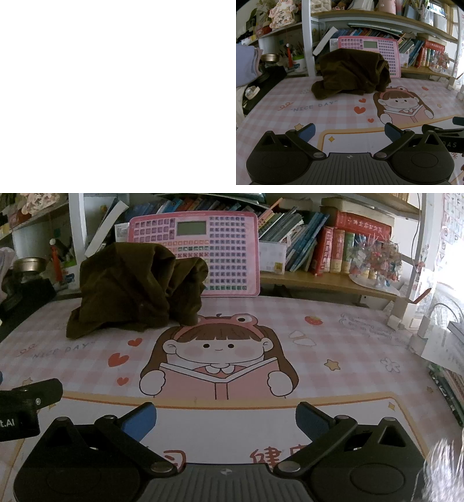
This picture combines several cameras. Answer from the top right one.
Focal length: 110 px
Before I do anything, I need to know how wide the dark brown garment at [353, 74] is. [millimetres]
163 millimetres
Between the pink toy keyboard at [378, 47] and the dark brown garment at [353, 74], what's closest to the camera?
Going with the dark brown garment.
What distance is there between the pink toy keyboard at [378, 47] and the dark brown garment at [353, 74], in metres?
Somewhere around 0.257 metres.
